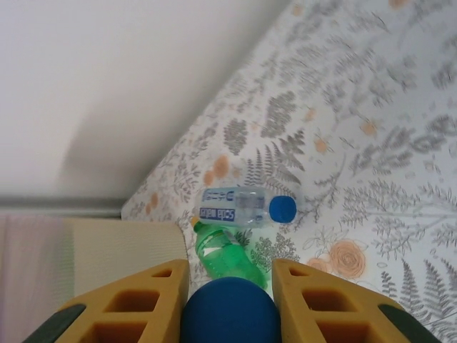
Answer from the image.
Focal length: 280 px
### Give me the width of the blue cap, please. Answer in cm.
My estimate is 3.3 centimeters.

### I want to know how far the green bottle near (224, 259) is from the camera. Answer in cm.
Looks like 37.6 centimeters.

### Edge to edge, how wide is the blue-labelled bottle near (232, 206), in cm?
Roughly 4.9 centimeters.

